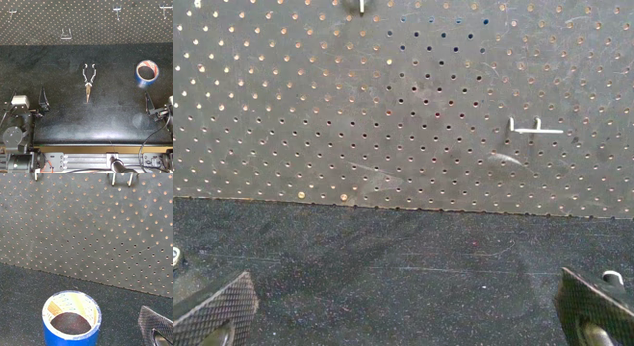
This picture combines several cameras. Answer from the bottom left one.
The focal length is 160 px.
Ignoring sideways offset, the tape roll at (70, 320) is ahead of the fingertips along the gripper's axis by one hundred twenty-five millimetres.
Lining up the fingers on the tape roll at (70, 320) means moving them six millimetres right and one hundred fifty-four millimetres down.
